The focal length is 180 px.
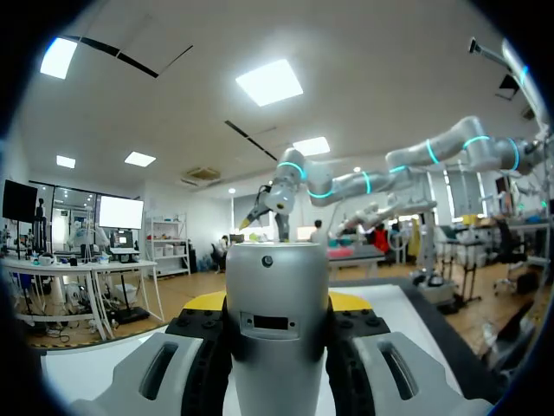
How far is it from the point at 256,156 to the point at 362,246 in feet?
8.77

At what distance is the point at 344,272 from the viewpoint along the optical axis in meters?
3.49

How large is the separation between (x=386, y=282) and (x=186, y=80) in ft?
8.01

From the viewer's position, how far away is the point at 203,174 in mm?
4248

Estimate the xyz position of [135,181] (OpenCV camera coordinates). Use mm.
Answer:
(-4074, -911, 3881)

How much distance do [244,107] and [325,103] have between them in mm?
1089

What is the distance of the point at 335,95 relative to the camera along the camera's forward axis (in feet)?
6.30

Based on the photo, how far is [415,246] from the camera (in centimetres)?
331.4

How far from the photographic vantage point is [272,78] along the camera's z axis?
155.3 cm

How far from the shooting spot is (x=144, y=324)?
136.9 cm

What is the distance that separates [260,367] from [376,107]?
2889 millimetres

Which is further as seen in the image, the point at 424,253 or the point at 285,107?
the point at 285,107

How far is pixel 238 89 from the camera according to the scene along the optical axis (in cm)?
176.3

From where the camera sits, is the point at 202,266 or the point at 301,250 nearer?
the point at 301,250

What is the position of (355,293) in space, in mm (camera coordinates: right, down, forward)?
(265, 283, 576)

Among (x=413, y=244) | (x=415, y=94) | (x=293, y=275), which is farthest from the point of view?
(x=413, y=244)

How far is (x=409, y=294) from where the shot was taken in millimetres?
450

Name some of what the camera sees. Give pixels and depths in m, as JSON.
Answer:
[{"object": "silver cylindrical probe", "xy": [277, 329], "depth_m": 0.070}]
